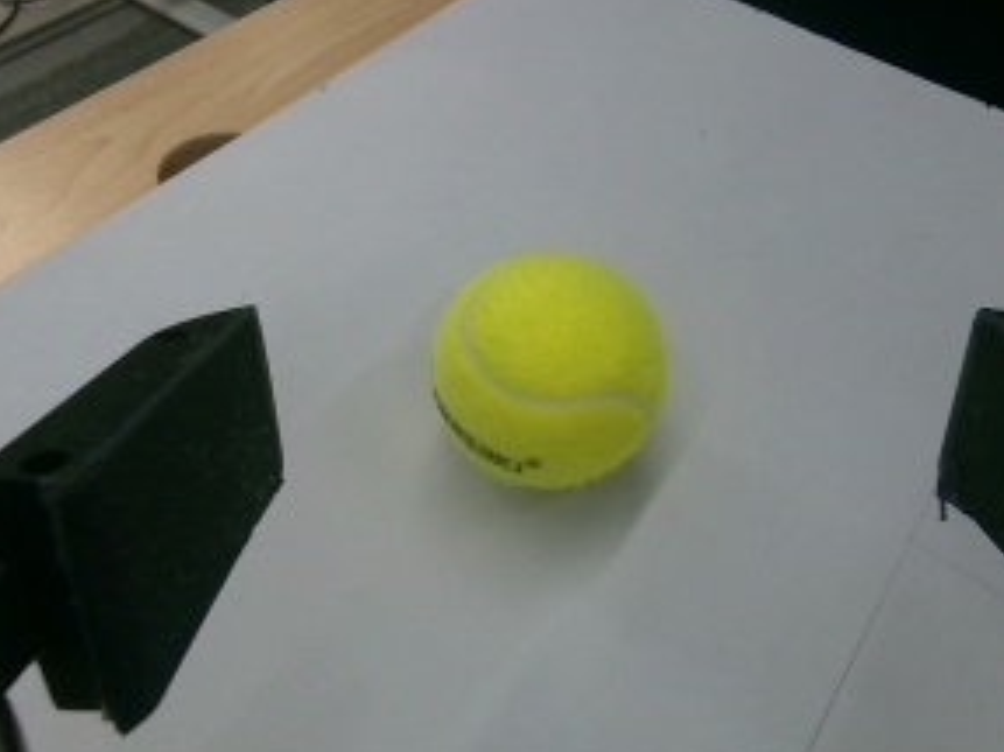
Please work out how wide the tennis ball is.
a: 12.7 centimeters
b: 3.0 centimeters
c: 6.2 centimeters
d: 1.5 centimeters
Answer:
c
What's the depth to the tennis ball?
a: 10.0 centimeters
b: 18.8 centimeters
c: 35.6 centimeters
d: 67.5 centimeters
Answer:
b
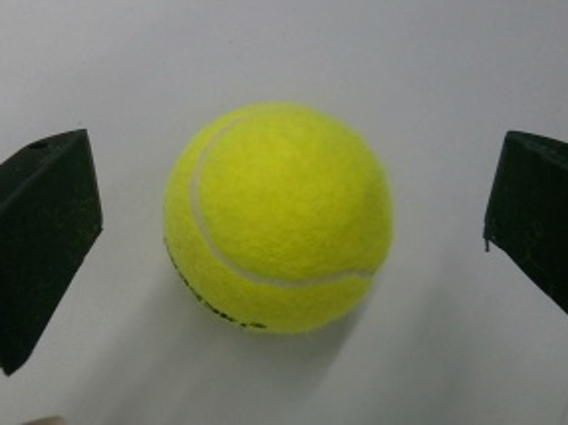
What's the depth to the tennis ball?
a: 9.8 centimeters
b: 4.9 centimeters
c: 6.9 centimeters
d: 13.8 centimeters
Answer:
a
